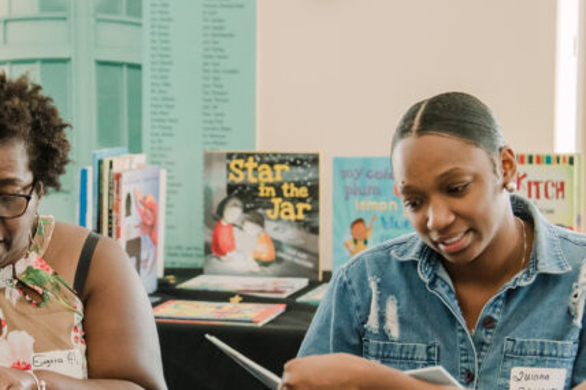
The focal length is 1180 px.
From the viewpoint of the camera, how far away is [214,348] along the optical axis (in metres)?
3.22

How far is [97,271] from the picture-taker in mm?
2487

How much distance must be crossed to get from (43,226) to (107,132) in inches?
57.5

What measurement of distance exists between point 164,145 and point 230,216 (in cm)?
37

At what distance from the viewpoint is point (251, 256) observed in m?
3.77

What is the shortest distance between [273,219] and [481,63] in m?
0.83

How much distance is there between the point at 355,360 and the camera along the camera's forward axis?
163 centimetres

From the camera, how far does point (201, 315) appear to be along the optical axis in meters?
3.24

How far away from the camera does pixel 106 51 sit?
3.94 m

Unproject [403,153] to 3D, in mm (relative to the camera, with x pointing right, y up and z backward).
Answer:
(202, 76, -2235)

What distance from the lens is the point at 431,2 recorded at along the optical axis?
3.87 metres

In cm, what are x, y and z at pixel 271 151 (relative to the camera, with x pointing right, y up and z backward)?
(-7, 14, -384)

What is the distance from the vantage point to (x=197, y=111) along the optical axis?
392 cm

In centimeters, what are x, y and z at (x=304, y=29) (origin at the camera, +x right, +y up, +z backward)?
(3, 54, -390)

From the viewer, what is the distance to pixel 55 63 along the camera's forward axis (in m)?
3.96

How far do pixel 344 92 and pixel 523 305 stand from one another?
1.73 metres

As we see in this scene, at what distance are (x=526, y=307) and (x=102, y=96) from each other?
206 centimetres

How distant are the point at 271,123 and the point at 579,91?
1586 millimetres
